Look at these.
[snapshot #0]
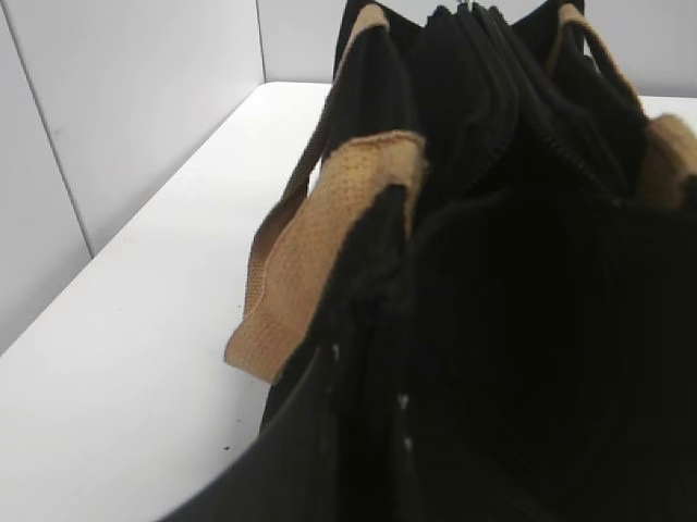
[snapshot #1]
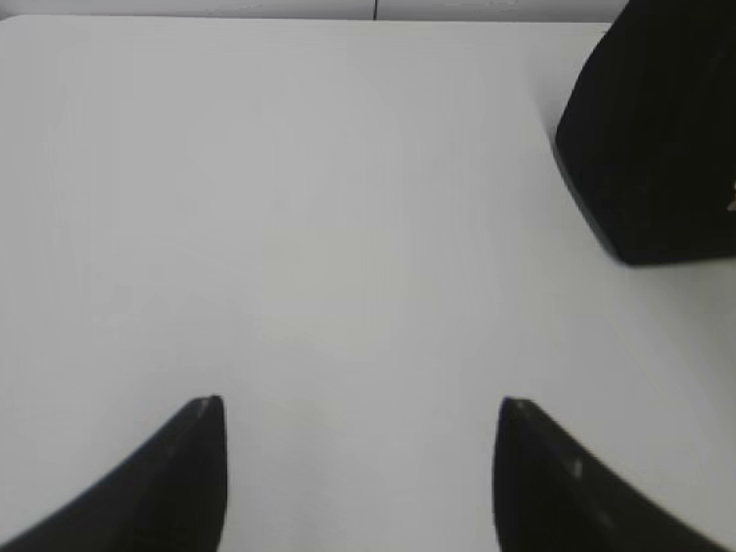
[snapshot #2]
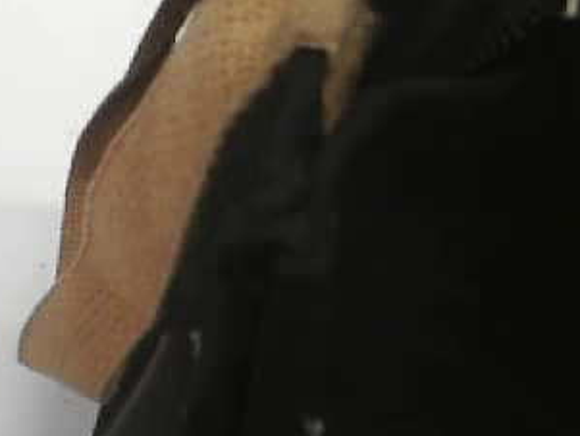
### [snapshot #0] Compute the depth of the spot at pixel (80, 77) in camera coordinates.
Approx. 39.1 cm

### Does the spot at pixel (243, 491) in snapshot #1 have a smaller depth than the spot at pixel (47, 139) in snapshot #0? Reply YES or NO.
YES

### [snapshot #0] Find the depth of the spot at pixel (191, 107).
Approx. 55.4 cm

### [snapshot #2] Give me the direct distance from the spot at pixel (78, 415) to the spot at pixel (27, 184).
Approx. 13.1 cm

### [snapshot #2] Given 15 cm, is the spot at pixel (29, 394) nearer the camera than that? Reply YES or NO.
NO

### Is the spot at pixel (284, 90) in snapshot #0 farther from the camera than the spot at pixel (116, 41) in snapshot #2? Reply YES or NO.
YES

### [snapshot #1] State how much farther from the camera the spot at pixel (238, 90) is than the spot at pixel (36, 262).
Approx. 13.9 cm

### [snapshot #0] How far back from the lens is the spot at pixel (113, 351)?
Approx. 32.7 cm

